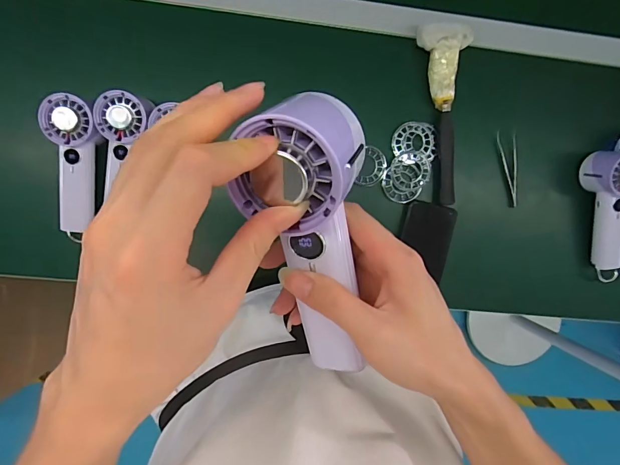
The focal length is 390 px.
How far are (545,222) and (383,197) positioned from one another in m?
0.258

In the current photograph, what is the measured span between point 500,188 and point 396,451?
46.9 cm

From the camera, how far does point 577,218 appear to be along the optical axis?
62.4 cm

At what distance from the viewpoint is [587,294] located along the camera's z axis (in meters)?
0.617

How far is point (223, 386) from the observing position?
332mm

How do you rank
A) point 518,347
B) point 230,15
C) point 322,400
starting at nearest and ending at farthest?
1. point 322,400
2. point 230,15
3. point 518,347

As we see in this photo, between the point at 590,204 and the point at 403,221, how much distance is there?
0.303m

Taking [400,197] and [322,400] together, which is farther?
[400,197]

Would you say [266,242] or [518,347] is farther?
[518,347]

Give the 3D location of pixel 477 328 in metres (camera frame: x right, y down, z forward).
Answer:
(0.641, 0.368, 1.498)

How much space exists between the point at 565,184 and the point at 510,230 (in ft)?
0.412

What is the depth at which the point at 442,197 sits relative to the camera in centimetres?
58.1

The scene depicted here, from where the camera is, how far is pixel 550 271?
60.1 cm

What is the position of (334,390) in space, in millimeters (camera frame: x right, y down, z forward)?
(18, 116, 287)

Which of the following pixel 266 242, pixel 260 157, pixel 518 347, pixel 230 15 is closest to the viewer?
pixel 260 157

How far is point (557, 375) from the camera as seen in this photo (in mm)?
1542

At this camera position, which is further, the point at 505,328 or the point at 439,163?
the point at 505,328

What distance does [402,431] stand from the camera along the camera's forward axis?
0.985 ft

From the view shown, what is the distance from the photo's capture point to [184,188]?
0.476ft

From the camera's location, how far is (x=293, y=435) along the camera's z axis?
24.2 cm

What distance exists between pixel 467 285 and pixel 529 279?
8.5cm

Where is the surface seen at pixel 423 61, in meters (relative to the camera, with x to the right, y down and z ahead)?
(0.165, -0.247, 0.568)

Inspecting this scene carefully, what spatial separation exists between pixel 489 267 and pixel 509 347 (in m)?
1.041
